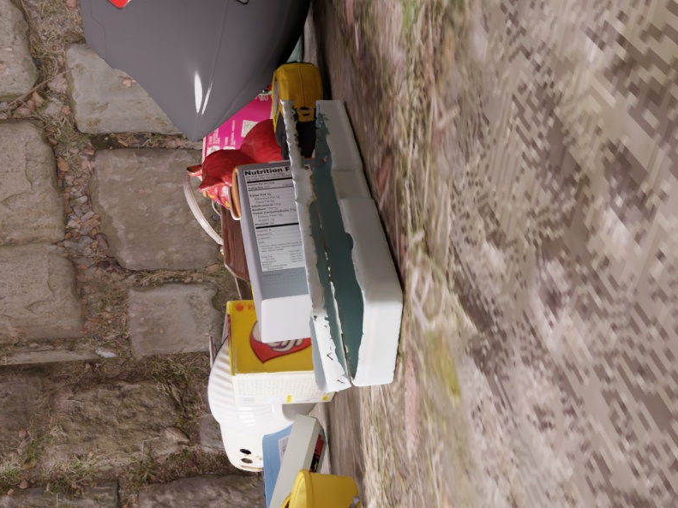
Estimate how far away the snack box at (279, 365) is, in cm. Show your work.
Opposite edges: (233, 393), (333, 394)
Physical size: about 7.8 cm
Size in pixels = sqrt((333 - 233)^2 + (394 - 393)^2) = 100 px
Focal length: about 790 px
Distance from the camera = focal length * physical size / size in pixels = 790 * 7.8 / 100 = 61.6 cm
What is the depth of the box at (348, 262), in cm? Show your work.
Opposite edges: (326, 100), (365, 386)
Physical size: about 16.6 cm
Size in pixels = sqrt((365 - 326)^2 + (386 - 100)^2) = 289 px
Distance from the camera = focal length * physical size / size in pixels = 790 * 16.6 / 289 = 45.4 cm
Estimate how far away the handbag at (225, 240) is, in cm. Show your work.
Opposite edges: (184, 176), (252, 297)
Physical size: about 18.3 cm
Size in pixels = sqrt((252 - 184)^2 + (297 - 176)^2) = 139 px
Distance from the camera = focal length * physical size / size in pixels = 790 * 18.3 / 139 = 104.0 cm
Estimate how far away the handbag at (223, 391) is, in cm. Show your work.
Opposite edges: (222, 327), (261, 469)
Physical size: about 18.2 cm
Size in pixels = sqrt((261 - 222)^2 + (469 - 327)^2) = 147 px
Distance from the camera = focal length * physical size / size in pixels = 790 * 18.2 / 147 = 97.8 cm
